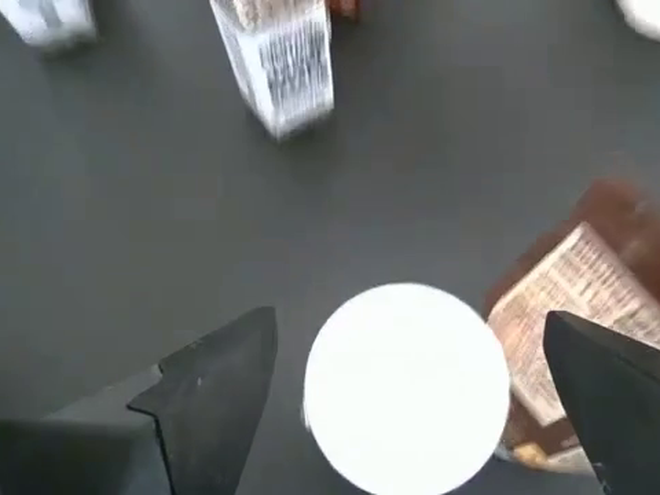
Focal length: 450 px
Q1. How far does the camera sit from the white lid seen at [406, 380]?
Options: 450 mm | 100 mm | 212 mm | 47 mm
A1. 100 mm

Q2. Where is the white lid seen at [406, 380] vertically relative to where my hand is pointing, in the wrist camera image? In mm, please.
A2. down 6 mm

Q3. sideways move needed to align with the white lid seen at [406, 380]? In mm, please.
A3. left 3 mm

